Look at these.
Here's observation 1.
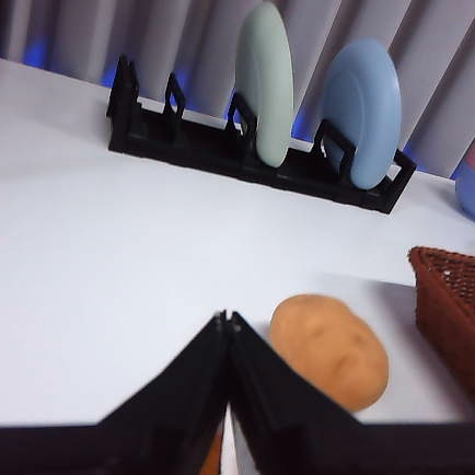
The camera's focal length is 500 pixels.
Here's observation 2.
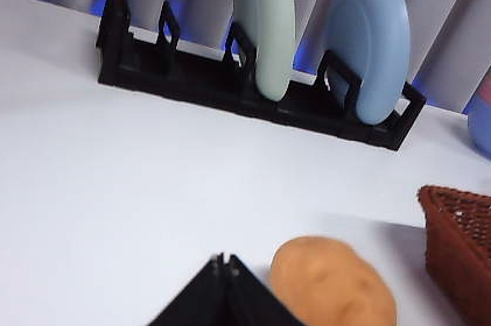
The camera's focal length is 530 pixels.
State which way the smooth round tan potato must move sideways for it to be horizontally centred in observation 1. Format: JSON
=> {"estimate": "left"}
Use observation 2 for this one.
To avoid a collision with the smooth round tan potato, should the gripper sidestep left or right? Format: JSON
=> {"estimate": "left"}
